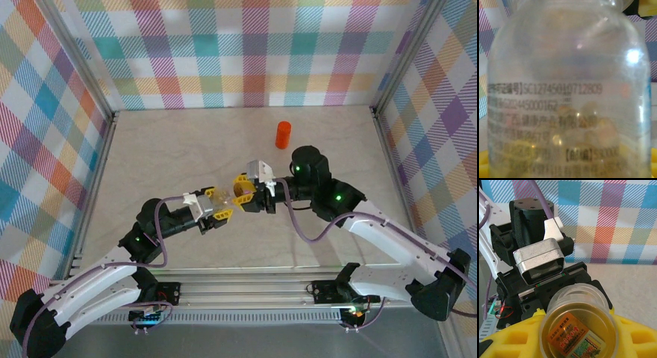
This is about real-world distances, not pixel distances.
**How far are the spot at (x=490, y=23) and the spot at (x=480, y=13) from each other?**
0.054 metres

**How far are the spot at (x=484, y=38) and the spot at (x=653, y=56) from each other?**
0.771 metres

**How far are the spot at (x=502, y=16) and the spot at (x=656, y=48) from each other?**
0.760 metres

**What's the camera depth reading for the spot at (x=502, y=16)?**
0.757 metres

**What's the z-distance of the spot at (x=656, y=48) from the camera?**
0.618 metres

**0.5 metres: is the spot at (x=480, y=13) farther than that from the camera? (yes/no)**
yes

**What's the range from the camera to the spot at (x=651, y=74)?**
0.677 metres

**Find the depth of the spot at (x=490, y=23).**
0.691 metres

